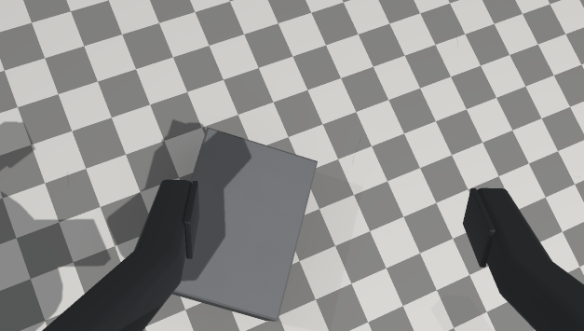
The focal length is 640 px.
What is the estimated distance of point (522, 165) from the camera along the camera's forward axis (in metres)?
0.333

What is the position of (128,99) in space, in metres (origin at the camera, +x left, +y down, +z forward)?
(0.077, -0.031, 0.296)

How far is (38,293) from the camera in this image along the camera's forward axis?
26.8 centimetres

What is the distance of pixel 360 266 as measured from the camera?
30.2 centimetres

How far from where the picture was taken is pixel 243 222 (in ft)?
0.865

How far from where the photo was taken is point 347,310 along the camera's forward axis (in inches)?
11.66

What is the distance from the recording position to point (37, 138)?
0.282m

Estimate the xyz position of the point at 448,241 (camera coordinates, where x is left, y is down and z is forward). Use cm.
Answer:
(-7.6, 3.7, 31.5)

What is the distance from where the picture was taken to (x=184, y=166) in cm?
29.4

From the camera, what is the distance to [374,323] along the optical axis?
0.977 feet
